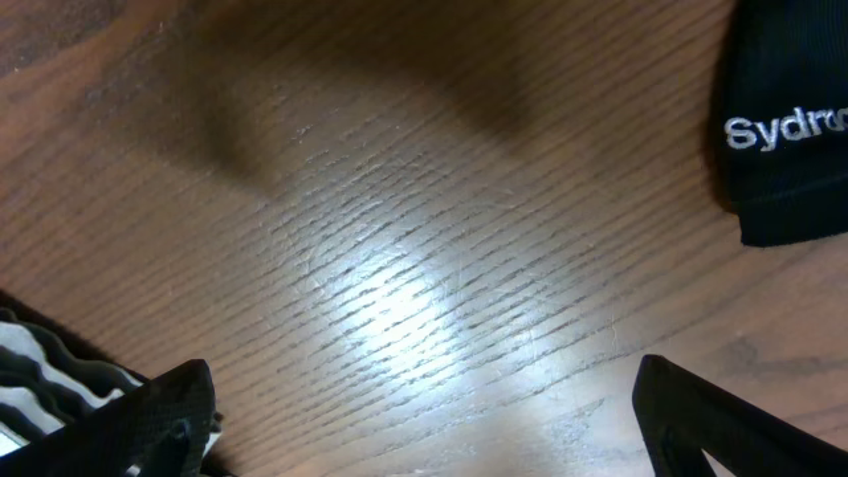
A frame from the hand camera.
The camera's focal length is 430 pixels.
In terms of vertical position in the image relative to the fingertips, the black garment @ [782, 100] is further up.
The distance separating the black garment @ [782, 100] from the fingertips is 12.5 centimeters.
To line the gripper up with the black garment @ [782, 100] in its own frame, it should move 10.0 centimeters right and 5.7 centimeters up.
